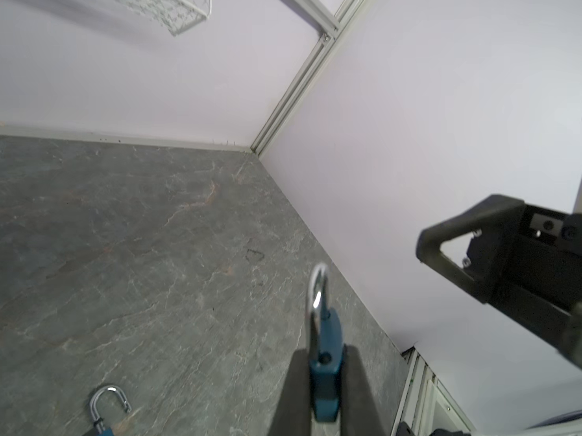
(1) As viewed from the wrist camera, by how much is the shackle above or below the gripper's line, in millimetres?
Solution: 24mm up.
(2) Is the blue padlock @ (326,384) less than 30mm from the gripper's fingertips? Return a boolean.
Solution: True
